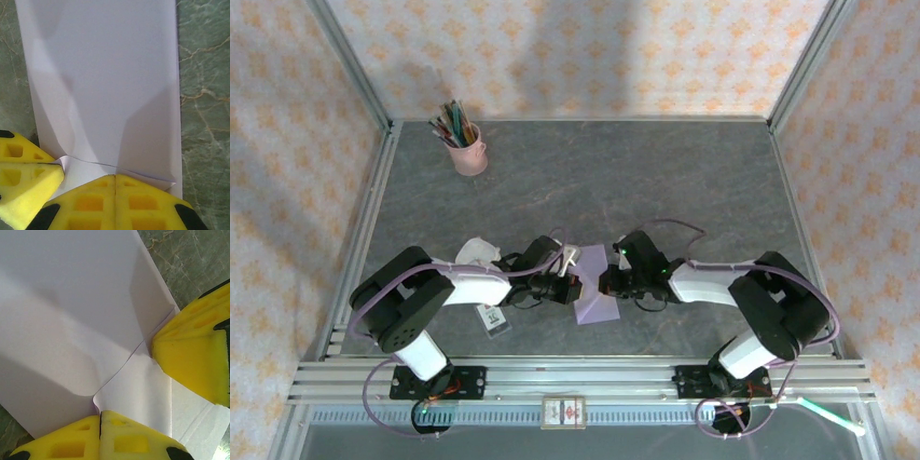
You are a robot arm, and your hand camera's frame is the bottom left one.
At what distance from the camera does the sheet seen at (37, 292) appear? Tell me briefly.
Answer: The sheet seen at (37, 292) sits about 8.1 cm away.
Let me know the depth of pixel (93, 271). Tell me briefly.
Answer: 9.6 cm from the camera.
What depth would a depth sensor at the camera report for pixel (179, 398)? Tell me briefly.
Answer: It's about 12.6 cm away.
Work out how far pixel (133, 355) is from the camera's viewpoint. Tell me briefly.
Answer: That's 10.8 cm.
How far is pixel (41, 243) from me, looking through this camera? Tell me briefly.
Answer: It's about 8.2 cm away.
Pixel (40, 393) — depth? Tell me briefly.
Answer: Around 8.1 cm.
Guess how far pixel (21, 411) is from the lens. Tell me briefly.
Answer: 7.7 cm, roughly.
